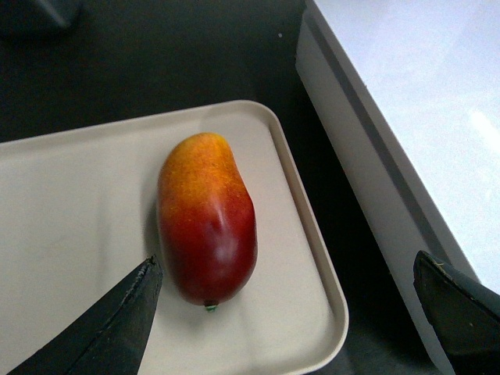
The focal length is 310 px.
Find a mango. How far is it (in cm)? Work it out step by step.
Location: (205, 219)
Edge pixels: (160, 232), (253, 207)
Span in the image = √((253 - 160)² + (232 - 207)²) = 96 px
Actual span ≈ 5.7 cm
Distance from the camera = focal length × actual span / span in the image = 310 × 5.7 / 96 = 18.4 cm
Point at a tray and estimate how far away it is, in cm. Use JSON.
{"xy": [71, 210], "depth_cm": 24.0}
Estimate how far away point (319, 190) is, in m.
0.249
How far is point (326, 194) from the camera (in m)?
0.247
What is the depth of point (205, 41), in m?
0.348
